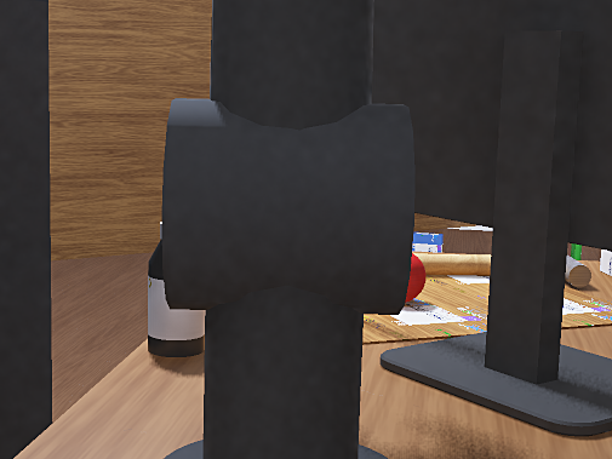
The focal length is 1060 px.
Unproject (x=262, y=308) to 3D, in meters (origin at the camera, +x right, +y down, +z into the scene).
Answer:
(-0.021, 0.038, 0.513)

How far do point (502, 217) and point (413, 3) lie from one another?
0.224m

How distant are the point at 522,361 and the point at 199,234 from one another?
16.59 inches

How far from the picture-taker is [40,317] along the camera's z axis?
1.509m

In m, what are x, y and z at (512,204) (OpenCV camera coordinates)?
(0.161, -0.020, 0.835)

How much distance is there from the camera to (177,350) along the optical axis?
90.3 centimetres

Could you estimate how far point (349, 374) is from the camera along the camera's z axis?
1.753 ft

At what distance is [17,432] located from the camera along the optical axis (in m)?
1.446

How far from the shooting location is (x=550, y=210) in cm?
80.8

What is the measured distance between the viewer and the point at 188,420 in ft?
2.456

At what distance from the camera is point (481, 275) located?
1.276 meters

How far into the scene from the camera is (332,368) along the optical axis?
20.67 inches

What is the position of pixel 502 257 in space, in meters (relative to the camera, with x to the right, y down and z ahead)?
(0.156, 0.022, 0.847)

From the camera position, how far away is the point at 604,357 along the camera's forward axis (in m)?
0.911

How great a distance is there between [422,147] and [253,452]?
1.575 feet
